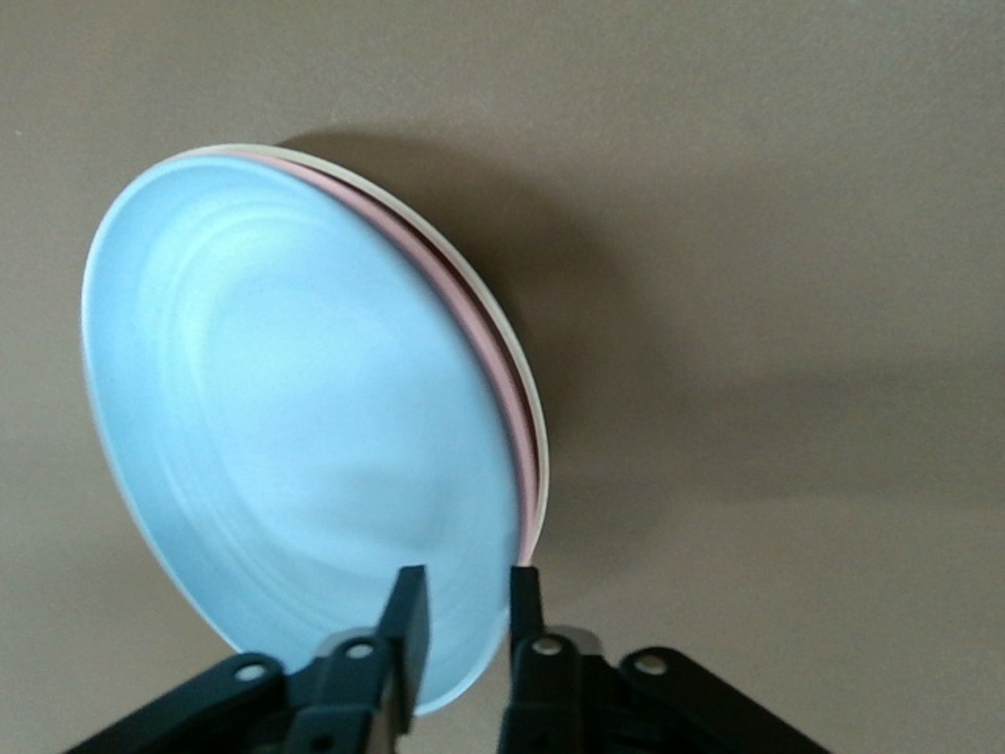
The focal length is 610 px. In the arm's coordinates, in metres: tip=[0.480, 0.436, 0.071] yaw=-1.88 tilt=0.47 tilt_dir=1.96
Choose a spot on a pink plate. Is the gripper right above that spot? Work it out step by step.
Pink plate: at (500, 387)
Spot straight below the gripper: (504, 536)
Offset right in the picture ≈ 0.000 m
Offset up in the picture ≈ 0.050 m
Picture right, in the arm's axes = (cos(yaw), sin(yaw)) = (cos(-1.88), sin(-1.88)) = (-0.304, -0.953)
Picture up, in the arm's axes = (-sin(yaw), cos(yaw)) = (0.953, -0.304)
Move = offset right × picture right + offset up × picture up = 0.000 × (-0.304, -0.953) + 0.050 × (0.953, -0.304) = (0.048, -0.015) m
Target = tip + move = (0.480, 0.436) + (0.048, -0.015) = (0.528, 0.421) m
Length of the move = √(0.048² + (-0.015)²) = 0.050 m
Lined up (within 0.02 m)? 0.050 ≥ 0.02, so no
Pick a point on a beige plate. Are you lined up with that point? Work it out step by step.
Beige plate: at (536, 410)
Spot straight below the gripper: (504, 536)
Offset right in the picture ≈ 0.007 m
Offset up in the picture ≈ 0.040 m
Picture right, in the arm's axes = (cos(yaw), sin(yaw)) = (cos(-1.88), sin(-1.88)) = (-0.304, -0.953)
Picture up, in the arm's axes = (-sin(yaw), cos(yaw)) = (0.953, -0.304)
Move = offset right × picture right + offset up × picture up = 0.007 × (-0.304, -0.953) + 0.040 × (0.953, -0.304) = (0.036, -0.019) m
Target = tip + move = (0.480, 0.436) + (0.036, -0.019) = (0.516, 0.417) m
Length of the move = √(0.036² + (-0.019)²) = 0.041 m
Lined up (within 0.02 m)? 0.041 ≥ 0.02, so no
